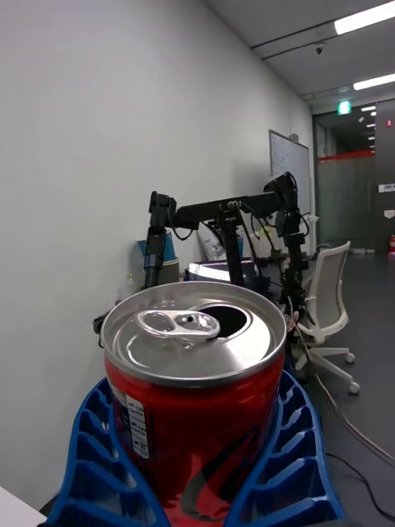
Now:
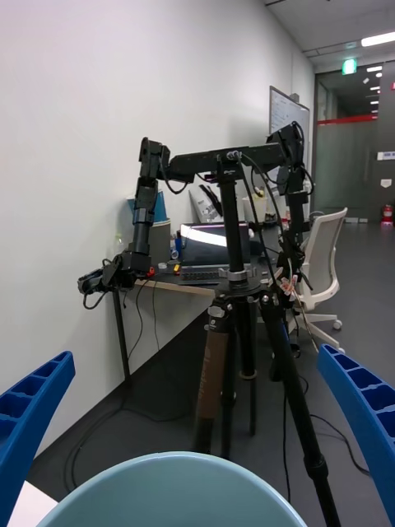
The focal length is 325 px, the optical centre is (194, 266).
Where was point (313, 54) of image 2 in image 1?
[310, 98]
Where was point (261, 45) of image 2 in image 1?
[259, 93]
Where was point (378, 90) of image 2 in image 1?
[375, 127]
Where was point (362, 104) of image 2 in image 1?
[360, 140]
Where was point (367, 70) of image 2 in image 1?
[361, 110]
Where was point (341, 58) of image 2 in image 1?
[336, 100]
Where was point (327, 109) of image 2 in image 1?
[326, 146]
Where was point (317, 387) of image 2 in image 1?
[331, 423]
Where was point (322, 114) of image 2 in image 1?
[321, 151]
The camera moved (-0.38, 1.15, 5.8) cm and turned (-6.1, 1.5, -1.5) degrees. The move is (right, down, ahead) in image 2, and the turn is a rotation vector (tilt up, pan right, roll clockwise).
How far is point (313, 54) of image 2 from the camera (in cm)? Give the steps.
Match in image 1: (310, 98)
Lens distortion: small
With the camera's turn undone = (310, 98) rotated by (6.1, -1.5, 1.5) degrees = (313, 57)
Disparity in y = 57 - 54 = 3 px, too small to triangulate
Estimated depth ≈ 482.2 cm
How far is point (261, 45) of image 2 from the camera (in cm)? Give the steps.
Match in image 1: (259, 93)
Lens distortion: small
With the camera's turn undone = (259, 93) rotated by (6.1, -1.5, 1.5) degrees = (259, 49)
Disparity in y = 49 - 45 = 4 px, too small to triangulate
Estimated depth ≈ 323.3 cm
